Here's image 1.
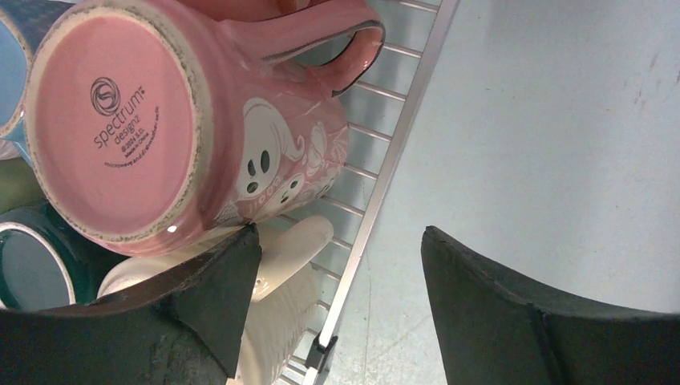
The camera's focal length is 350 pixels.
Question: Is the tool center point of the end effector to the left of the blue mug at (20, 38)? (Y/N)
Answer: N

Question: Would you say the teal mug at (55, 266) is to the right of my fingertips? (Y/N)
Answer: N

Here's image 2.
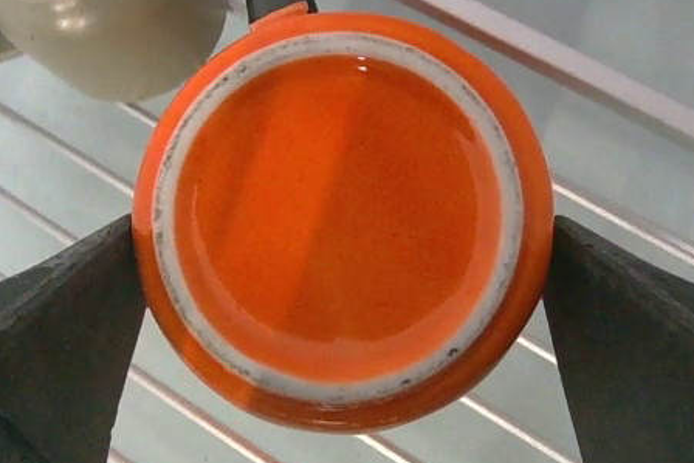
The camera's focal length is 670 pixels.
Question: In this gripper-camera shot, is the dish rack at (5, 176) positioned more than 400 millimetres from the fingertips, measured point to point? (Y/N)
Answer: N

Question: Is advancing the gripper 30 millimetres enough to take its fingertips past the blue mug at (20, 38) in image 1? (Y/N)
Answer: N

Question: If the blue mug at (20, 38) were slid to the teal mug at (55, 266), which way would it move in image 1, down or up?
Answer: down

